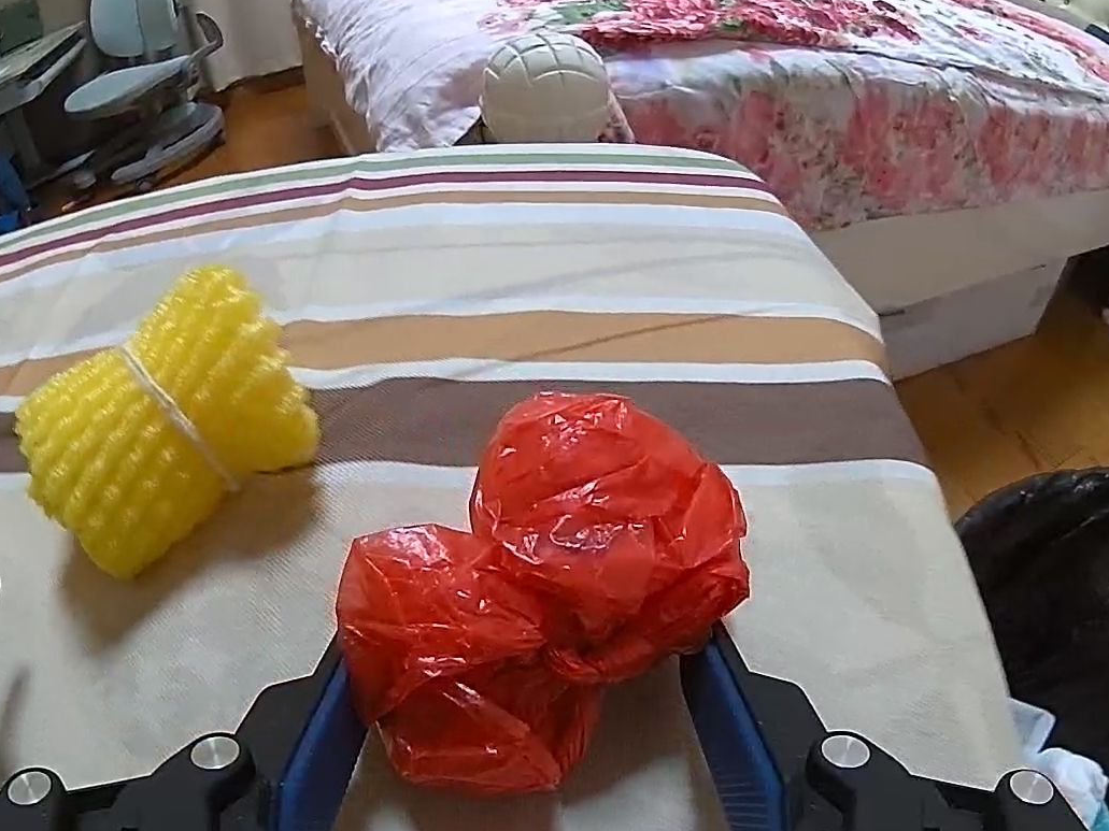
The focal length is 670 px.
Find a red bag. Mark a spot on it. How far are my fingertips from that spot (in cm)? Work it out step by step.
Where the fingertips would meet: pixel (539, 643), depth ~ 12.9 cm
Red bag: pixel (594, 563), depth ~ 9.4 cm
Ahead = object depth - fingertip depth = 9.4 - 12.9 = -3.5 cm
Right of the fingertips ~ 0.8 cm
Down from the fingertips ~ -2.2 cm
Straight-line distance = sqrt(ahead**2 + right**2 + down**2) = sqrt((-3.5)**2 + 0.8**2 + (-2.2)**2) = 4.2 cm
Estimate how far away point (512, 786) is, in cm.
9.8
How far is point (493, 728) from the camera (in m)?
0.093
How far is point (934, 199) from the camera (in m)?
0.682
